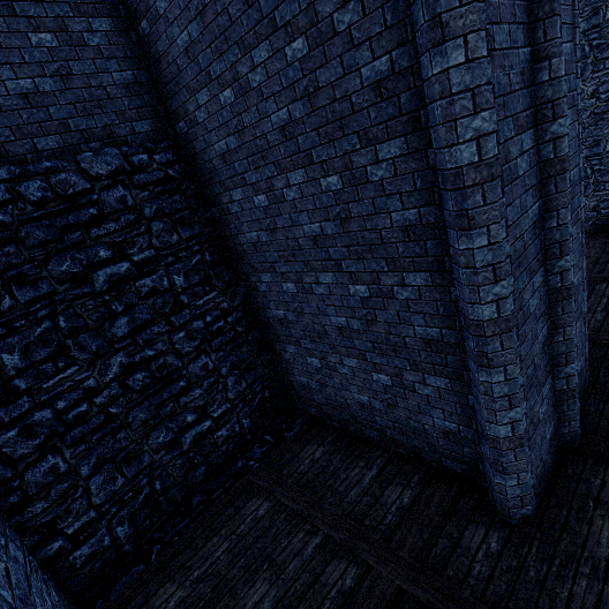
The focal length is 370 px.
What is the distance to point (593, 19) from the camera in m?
10.4

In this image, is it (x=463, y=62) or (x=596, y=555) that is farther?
(x=596, y=555)

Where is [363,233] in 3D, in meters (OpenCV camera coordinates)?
(0.75, -0.90, 4.71)

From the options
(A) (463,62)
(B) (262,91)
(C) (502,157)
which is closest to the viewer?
(A) (463,62)

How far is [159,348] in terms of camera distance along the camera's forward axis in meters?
6.07

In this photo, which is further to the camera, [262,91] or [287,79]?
[262,91]

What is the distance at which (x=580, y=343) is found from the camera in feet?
19.3

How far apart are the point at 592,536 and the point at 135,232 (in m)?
7.33

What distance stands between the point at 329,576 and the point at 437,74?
222 inches

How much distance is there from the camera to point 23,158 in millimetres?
5162

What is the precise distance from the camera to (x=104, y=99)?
5.81m

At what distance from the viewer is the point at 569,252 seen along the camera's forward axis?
436 centimetres

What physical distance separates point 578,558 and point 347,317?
385 centimetres

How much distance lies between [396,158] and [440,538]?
15.4 feet

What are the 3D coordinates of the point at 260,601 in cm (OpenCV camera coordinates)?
(-57, 376, 464)

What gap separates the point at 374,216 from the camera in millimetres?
4485

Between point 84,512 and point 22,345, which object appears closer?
point 22,345

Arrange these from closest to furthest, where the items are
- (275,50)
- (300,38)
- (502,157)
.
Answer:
(502,157) < (300,38) < (275,50)

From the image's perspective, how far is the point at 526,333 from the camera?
13.4 feet

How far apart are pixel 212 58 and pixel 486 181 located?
417 cm

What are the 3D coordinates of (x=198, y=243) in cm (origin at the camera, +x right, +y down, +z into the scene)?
(-193, -110, 671)

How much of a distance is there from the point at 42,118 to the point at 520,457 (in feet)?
25.5

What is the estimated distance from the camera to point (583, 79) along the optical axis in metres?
11.1
